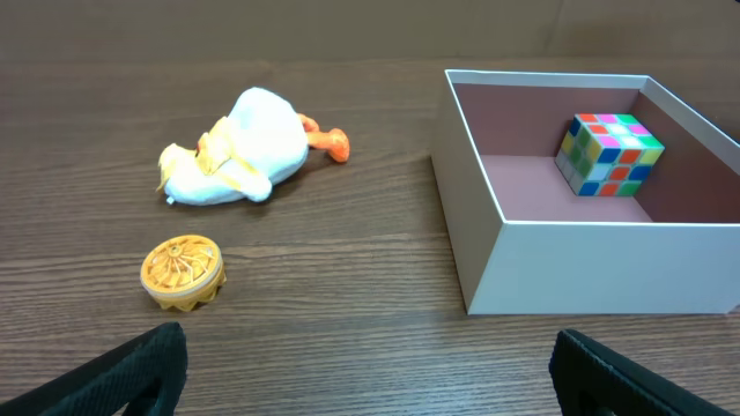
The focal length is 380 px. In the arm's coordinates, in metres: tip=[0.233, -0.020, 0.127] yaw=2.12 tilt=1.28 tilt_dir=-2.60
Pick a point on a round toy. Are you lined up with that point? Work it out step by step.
Round toy: at (183, 275)
Spot straight below the gripper: below the picture
Offset right in the picture ≈ -0.118 m
Offset up in the picture ≈ 0.102 m
Picture right, in the arm's axes = (cos(yaw), sin(yaw)) = (cos(2.12), sin(2.12)) = (-0.522, 0.853)
Picture up, in the arm's axes = (-sin(yaw), cos(yaw)) = (-0.853, -0.522)
Move = offset right × picture right + offset up × picture up = -0.118 × (-0.522, 0.853) + 0.102 × (-0.853, -0.522) = (-0.025, -0.154) m
New position = tip + move = (0.233, -0.020) + (-0.025, -0.154) = (0.208, -0.174) m
Distance to move = √((-0.025)² + (-0.154)²) = 0.156 m
Lined up (within 0.02 m)? 0.156 ≥ 0.02, so no
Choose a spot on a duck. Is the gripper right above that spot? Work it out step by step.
Duck: at (250, 154)
Spot straight below the gripper: below the picture
Offset right in the picture ≈ -0.095 m
Offset up in the picture ≈ 0.205 m
Picture right, in the arm's axes = (cos(yaw), sin(yaw)) = (cos(2.12), sin(2.12)) = (-0.522, 0.853)
Picture up, in the arm's axes = (-sin(yaw), cos(yaw)) = (-0.853, -0.522)
Move = offset right × picture right + offset up × picture up = -0.095 × (-0.522, 0.853) + 0.205 × (-0.853, -0.522) = (-0.125, -0.188) m
New position = tip + move = (0.233, -0.020) + (-0.125, -0.188) = (0.108, -0.208) m
Distance to move = √((-0.125)² + (-0.188)²) = 0.226 m
Lined up (within 0.02 m)? 0.226 ≥ 0.02, so no
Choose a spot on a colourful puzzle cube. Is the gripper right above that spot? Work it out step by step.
Colourful puzzle cube: at (609, 150)
Spot straight below the gripper: below the picture
Offset right in the picture ≈ 0.206 m
Offset up in the picture ≈ 0.223 m
Picture right, in the arm's axes = (cos(yaw), sin(yaw)) = (cos(2.12), sin(2.12)) = (-0.522, 0.853)
Picture up, in the arm's axes = (-sin(yaw), cos(yaw)) = (-0.853, -0.522)
Move = offset right × picture right + offset up × picture up = 0.206 × (-0.522, 0.853) + 0.223 × (-0.853, -0.522) = (-0.298, 0.059) m
New position = tip + move = (0.233, -0.020) + (-0.298, 0.059) = (-0.065, 0.039) m
Distance to move = √((-0.298)² + 0.059²) = 0.304 m
Lined up (within 0.02 m)? 0.304 ≥ 0.02, so no
